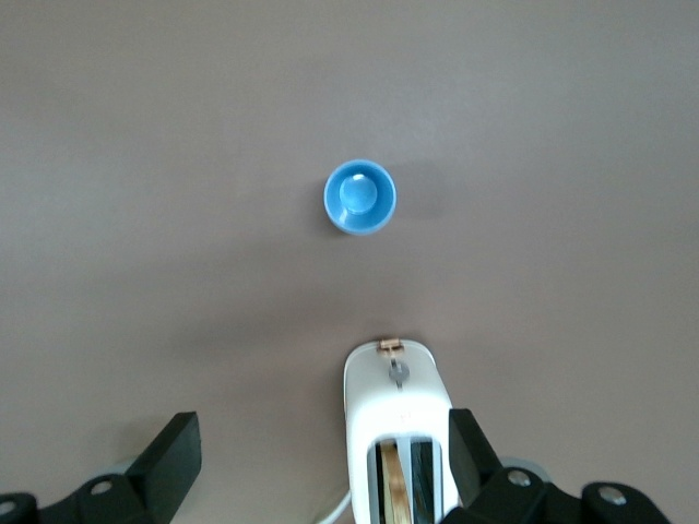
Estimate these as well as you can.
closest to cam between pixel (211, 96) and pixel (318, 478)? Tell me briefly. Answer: Pixel (211, 96).
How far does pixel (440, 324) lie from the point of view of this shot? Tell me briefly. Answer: Looks like 62.3 cm.
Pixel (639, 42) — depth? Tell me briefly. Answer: Approximately 53.7 cm.
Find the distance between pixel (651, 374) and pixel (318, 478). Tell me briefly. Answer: Roughly 54.4 cm in a straight line.
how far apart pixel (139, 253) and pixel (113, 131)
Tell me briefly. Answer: Roughly 16.9 cm in a straight line.
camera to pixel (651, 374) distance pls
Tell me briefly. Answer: Pixel (651, 374) sits about 63.9 cm away.
